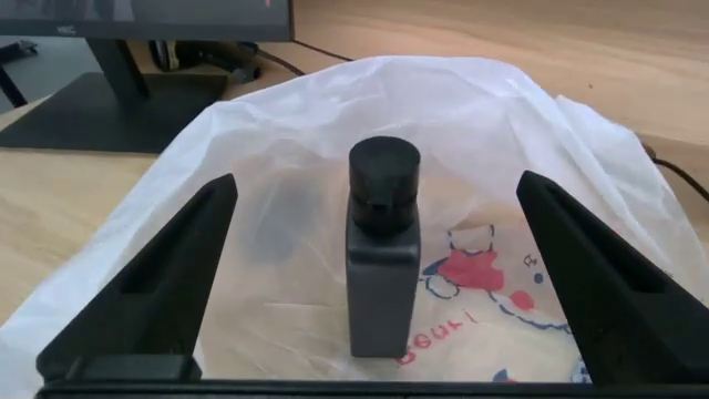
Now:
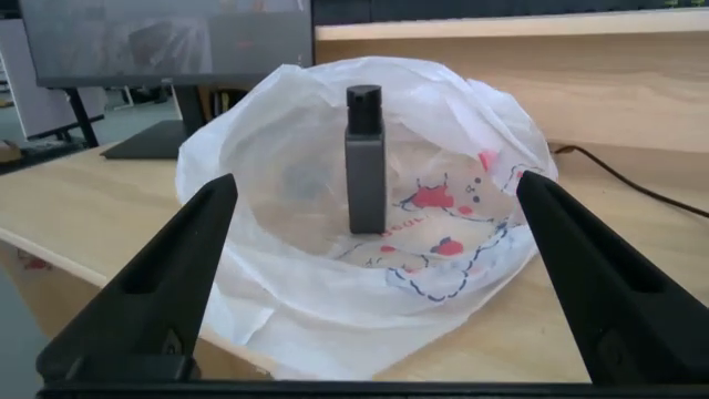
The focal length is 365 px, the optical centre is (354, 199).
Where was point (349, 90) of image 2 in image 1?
[356, 166]
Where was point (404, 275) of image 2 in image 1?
out of view
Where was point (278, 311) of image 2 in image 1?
out of view
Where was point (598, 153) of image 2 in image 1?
[695, 168]
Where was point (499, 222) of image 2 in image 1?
hidden
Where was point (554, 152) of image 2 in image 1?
hidden
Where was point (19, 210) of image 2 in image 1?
out of view
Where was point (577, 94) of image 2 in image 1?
[685, 79]
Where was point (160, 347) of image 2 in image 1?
on the gripper
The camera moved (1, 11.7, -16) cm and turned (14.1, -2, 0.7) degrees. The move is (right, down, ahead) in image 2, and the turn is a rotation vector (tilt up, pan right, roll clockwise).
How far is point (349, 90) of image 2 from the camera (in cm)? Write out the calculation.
Match in image 1: (356, 166)
Lens distortion: small
Corrected for the turn = (356, 166) rotated by (-14.1, 2, -0.7) degrees = (369, 256)
Disparity in y = 256 - 90 = 166 px
Pixels from centre = 256 - 199 = 57 px
Depth = (focal length · move down - pixels from centre · move ahead) / disparity = (365 · 11.7 - 57 · (-16)) / 166 = (4270.5 - (-912)) / 166 = 5182.5 / 166 = 31.2 cm
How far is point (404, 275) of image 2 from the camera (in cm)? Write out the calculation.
Match in image 1: out of view, so can't triangulate
Estimated depth ≈ 27.4 cm
